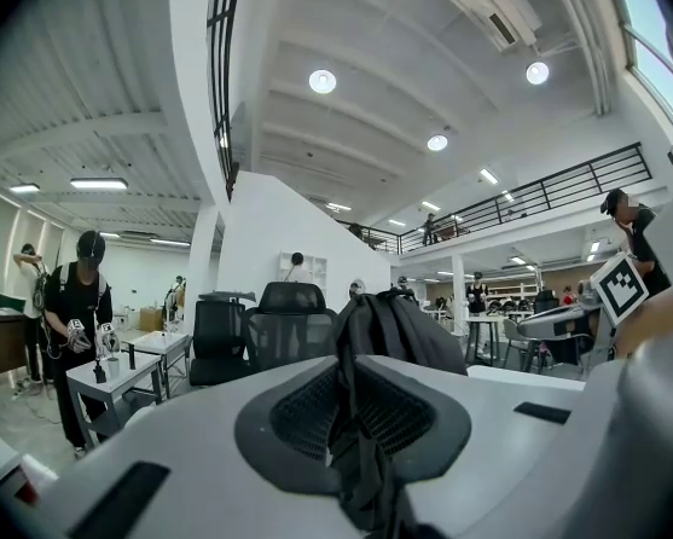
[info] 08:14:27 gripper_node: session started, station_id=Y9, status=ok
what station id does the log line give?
the station id in the log is Y9.

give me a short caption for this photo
people at work in a bright open workshop

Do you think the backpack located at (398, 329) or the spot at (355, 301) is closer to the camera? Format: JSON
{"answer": "backpack located at (398, 329)"}

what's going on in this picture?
it's a fisheye view of a bright, high-ceilinged workspace with a black bag and office chairs up close, and several people standing around, some near small white tables.

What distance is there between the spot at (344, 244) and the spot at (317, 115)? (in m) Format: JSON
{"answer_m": 3.32}

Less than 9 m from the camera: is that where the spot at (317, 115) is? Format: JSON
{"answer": true}

